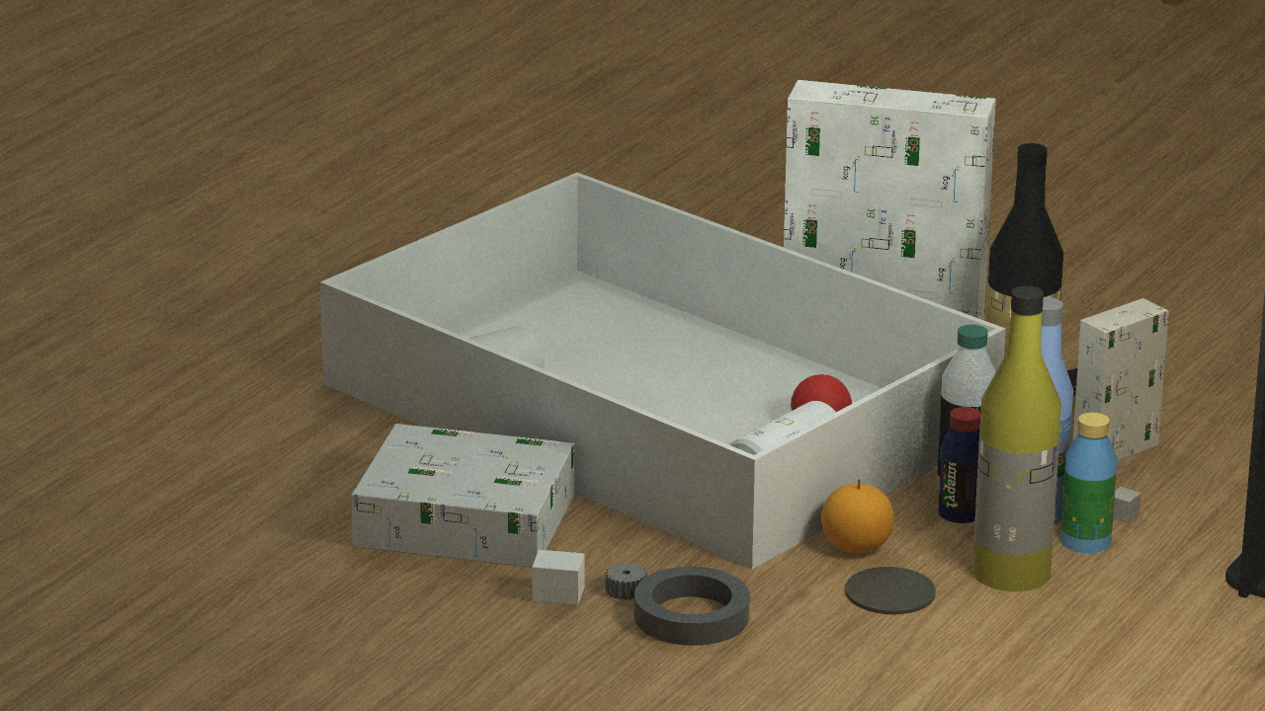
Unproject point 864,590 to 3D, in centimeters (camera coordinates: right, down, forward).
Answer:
(22.3, 22.6, 372.1)

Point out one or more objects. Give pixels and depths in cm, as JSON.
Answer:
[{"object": "box", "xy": [892, 187], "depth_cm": 411.4}, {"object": "gear", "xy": [624, 580], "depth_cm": 370.4}]

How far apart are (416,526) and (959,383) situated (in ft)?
1.834

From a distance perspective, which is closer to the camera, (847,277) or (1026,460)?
(1026,460)

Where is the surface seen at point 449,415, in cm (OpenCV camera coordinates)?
(-19.0, 6.2, 399.9)

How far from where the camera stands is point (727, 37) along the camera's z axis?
16.572 ft

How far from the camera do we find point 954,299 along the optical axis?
415.3cm

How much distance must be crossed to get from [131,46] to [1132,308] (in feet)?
5.280

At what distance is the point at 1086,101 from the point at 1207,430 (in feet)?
2.988

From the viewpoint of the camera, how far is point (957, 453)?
3.820m

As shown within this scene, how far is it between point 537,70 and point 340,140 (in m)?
0.333

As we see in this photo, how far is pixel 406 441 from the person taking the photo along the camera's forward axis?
152.57 inches

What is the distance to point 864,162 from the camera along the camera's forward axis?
4.109 metres

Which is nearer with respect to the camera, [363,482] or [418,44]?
[363,482]

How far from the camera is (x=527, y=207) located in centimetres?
428.1

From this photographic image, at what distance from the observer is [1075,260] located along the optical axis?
4.425m

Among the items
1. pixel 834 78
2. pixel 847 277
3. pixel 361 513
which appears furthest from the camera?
pixel 834 78

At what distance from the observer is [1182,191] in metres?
4.606
